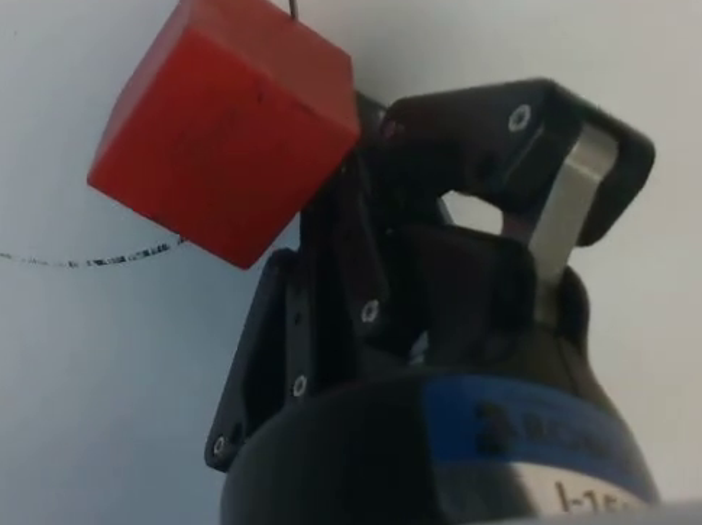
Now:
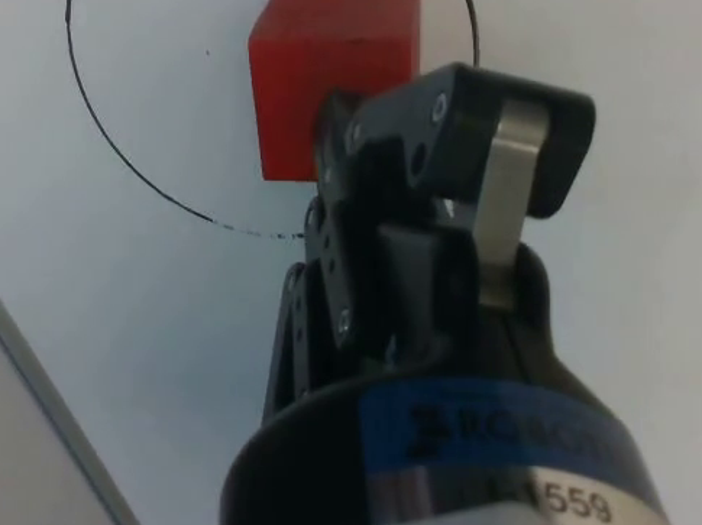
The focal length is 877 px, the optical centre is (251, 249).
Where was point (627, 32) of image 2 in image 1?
[465, 6]
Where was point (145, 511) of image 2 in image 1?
out of view
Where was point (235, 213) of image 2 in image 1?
[12, 238]
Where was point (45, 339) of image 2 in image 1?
out of view
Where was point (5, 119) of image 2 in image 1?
out of view
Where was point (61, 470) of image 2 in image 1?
out of view
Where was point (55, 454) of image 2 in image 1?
out of view
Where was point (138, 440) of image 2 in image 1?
out of view
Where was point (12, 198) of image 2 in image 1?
out of view
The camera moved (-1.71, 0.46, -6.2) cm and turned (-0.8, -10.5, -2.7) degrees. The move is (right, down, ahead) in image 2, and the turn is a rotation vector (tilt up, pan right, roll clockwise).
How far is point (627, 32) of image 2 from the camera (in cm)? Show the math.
In image 1: (465, 6)
Lens distortion: small
Corrected for the turn = (465, 6) rotated by (0.8, 10.5, 2.7) degrees = (659, -9)
Disparity in y = -9 − 32 = -41 px
Pixels from centre = -9 − 249 = -258 px
Depth = (focal length × move down − pixels from centre × move ahead) / disparity = (877 × 0.46 − (-258) × (-6.2)) / (-41) = (403.42 − 1599.6) / (-41) = -1196.18 / (-41) = 29.2 cm
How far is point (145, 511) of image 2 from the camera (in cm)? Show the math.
In image 1: out of view, so can't triangulate
Depth ≈ 50.1 cm
